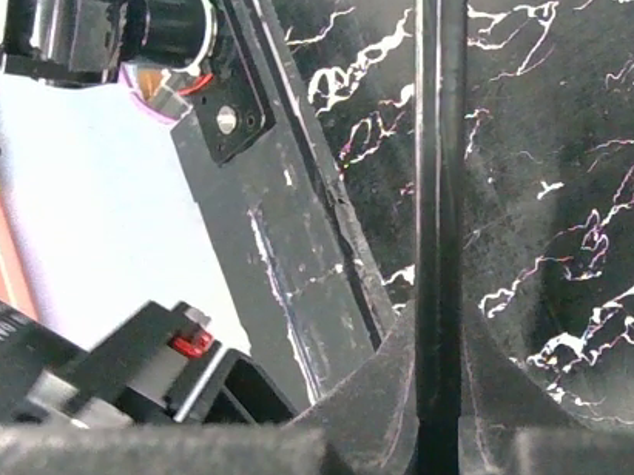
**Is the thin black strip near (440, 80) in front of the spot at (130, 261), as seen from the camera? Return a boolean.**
True

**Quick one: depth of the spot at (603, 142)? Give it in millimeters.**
That's 308 millimeters.

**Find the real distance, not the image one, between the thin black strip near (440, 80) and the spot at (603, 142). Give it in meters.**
Approximately 0.266 meters.

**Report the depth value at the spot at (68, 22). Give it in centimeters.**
The spot at (68, 22) sits about 41.9 centimeters away.

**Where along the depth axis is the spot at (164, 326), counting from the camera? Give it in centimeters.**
Around 17.9 centimeters.

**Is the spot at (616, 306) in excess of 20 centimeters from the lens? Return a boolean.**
True

